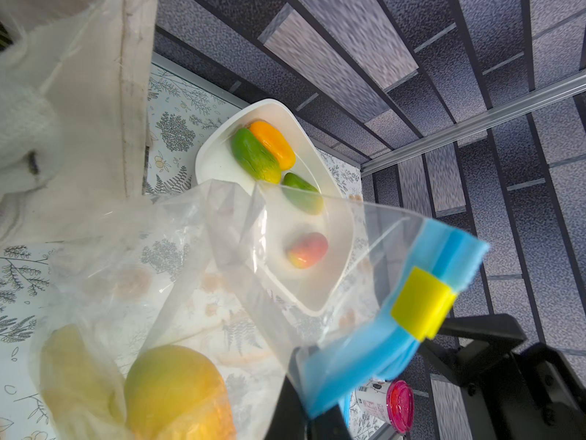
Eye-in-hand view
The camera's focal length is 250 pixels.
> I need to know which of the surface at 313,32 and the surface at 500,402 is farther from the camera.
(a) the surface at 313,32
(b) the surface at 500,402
a
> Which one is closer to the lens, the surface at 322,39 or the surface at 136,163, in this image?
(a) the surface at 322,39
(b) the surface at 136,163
b
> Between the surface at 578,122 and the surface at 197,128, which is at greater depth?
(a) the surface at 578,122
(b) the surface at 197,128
a
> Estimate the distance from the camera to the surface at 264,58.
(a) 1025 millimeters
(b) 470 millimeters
b
